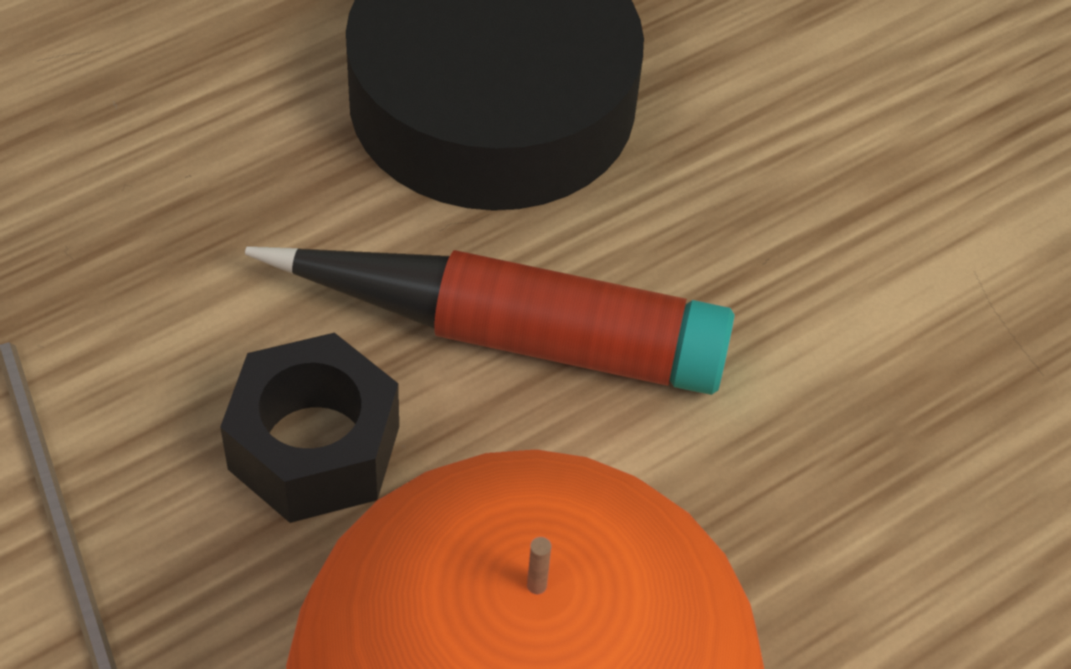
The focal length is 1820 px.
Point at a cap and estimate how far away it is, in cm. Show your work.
Location: (494, 94)
Edge pixels: (350, 105), (636, 105)
Size in pixels = 636 - 350 = 286 px
True size ~ 5.3 cm
Distance from the camera = focal length * true size / size in pixels = 1820 * 5.3 / 286 = 33.7 cm
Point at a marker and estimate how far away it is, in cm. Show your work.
Location: (531, 311)
Edge pixels: (245, 251), (726, 352)
Size in pixels = sqrt((726 - 245)**2 + (352 - 251)**2) = 491 px
True size ~ 8.6 cm
Distance from the camera = focal length * true size / size in pixels = 1820 * 8.6 / 491 = 31.9 cm
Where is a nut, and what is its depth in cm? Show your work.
Location: (299, 388)
Edge pixels: (224, 448), (398, 407)
Size in pixels = sqrt((398 - 224)**2 + (448 - 407)**2) = 179 px
True size ~ 2.9 cm
Distance from the camera = focal length * true size / size in pixels = 1820 * 2.9 / 179 = 29.5 cm
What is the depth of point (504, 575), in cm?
22.6
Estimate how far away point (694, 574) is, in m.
0.234
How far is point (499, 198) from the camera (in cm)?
33.4
